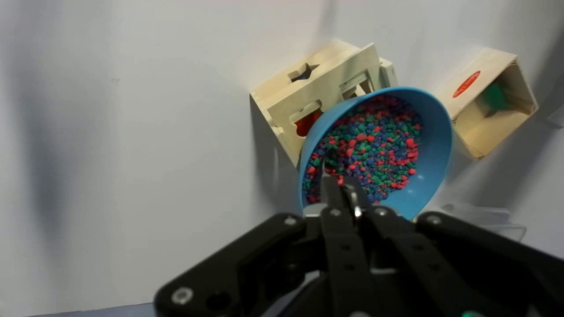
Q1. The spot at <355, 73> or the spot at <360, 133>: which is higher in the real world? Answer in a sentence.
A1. It's the spot at <360, 133>.

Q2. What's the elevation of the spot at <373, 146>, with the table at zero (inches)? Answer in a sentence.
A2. It's 6.9 inches up.

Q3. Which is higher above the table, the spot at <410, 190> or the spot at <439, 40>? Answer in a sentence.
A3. It's the spot at <410, 190>.

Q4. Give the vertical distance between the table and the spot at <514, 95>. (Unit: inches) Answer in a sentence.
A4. It's 1.2 inches up.

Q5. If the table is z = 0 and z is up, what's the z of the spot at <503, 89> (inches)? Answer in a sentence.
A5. It's 0.8 inches up.

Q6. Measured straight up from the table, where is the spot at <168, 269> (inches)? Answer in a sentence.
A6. Its height is 0.0 inches.

